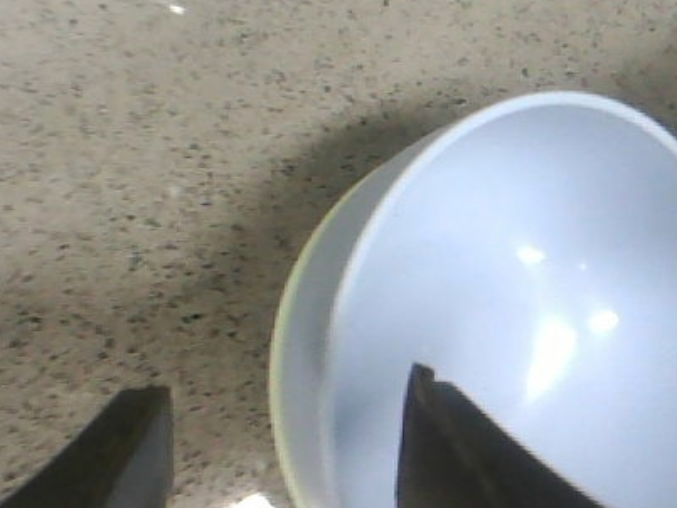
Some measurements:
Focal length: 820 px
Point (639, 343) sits 25.5 cm from the camera.
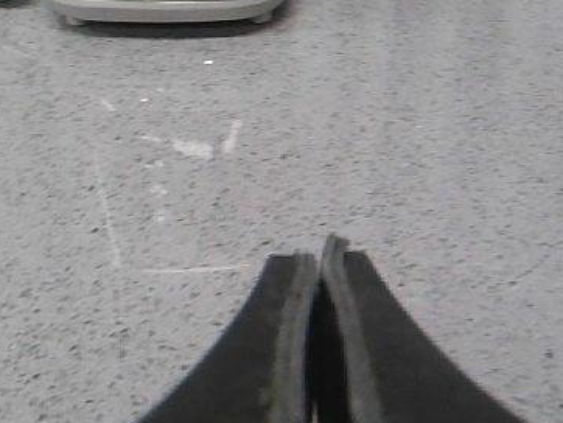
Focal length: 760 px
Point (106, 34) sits 44.3 cm from the camera.
